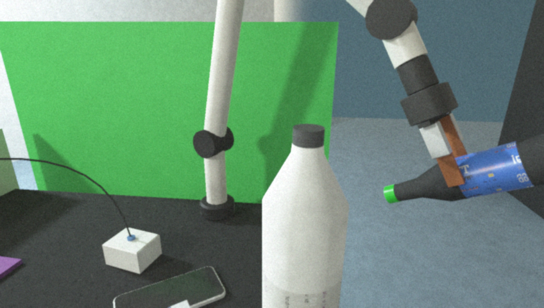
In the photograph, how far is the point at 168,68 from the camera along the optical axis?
2.590ft

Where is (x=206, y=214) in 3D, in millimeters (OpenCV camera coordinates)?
(-149, 138, 709)

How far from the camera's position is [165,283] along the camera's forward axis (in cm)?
51.6

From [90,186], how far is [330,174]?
880mm

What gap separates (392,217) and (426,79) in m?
1.76

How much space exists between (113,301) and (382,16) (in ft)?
1.91

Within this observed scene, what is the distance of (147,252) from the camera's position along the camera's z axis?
21.95 inches

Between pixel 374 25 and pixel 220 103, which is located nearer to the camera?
pixel 374 25

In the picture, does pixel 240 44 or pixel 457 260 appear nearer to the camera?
pixel 240 44

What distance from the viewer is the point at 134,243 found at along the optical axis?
1.827 ft

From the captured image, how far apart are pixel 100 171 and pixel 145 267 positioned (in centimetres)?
47.5

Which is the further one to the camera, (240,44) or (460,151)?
(240,44)

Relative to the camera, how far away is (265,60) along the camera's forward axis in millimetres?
757

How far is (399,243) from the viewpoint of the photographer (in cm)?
175.6

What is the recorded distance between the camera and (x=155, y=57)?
783 mm

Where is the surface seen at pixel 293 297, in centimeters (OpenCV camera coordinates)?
(2.1, 14.1, 30.6)

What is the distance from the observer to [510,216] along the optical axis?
80.43 inches

